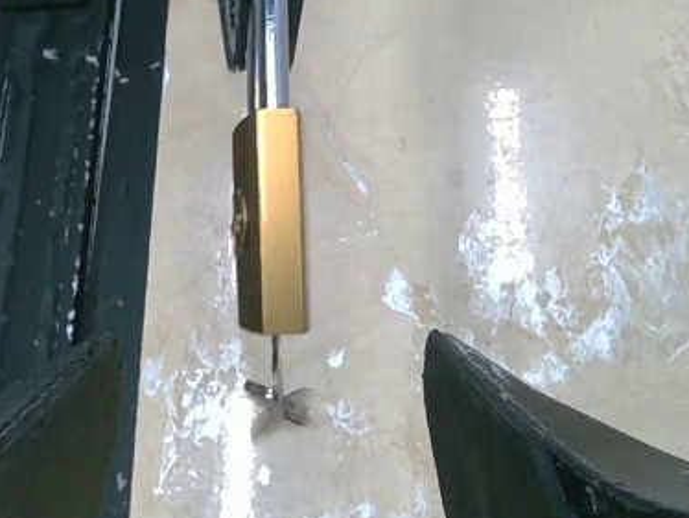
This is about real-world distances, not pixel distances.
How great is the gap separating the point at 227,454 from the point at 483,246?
0.17 m

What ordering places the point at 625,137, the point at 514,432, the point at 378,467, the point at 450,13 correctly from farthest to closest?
the point at 450,13
the point at 625,137
the point at 378,467
the point at 514,432

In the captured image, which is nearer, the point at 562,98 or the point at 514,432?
the point at 514,432

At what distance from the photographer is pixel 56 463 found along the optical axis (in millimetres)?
102

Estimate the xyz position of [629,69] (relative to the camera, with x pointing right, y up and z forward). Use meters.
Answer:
(0.154, 0.103, 0.409)

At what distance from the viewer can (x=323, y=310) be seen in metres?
0.39

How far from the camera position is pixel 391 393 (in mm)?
373

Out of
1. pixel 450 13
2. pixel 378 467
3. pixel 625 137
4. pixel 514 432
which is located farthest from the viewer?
pixel 450 13

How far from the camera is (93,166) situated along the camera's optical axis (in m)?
0.42

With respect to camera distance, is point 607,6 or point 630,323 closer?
point 630,323

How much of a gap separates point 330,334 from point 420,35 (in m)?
0.18

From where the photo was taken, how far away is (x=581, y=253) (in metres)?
0.38

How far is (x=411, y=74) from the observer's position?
1.379ft

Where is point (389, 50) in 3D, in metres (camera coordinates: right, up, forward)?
(0.026, 0.121, 0.426)

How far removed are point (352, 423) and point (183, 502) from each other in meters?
0.10

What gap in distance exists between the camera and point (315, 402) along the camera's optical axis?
1.230 ft

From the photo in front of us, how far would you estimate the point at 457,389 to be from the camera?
122mm

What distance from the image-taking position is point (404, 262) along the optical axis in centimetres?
39.1

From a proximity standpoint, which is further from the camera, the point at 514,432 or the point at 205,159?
the point at 205,159

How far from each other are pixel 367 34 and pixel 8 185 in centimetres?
23.3

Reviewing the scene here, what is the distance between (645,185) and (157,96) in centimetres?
28.0

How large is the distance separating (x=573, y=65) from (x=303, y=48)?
0.503 ft

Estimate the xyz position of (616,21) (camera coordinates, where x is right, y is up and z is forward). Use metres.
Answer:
(0.151, 0.132, 0.418)
